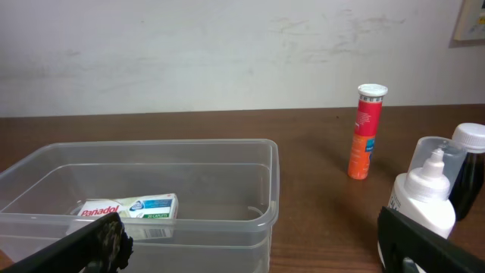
**Question:** On which side, left or right, of the fingers is the container at (x=220, y=174)?
**Answer:** left

**Question:** how far left-right is the dark labelled bottle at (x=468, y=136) relative to the hand
**Answer:** 0.229 m right

**Question:** Compute the distance along the gripper's forward axis from the finger tips to the container at (x=220, y=174).
**Answer:** 0.199 m

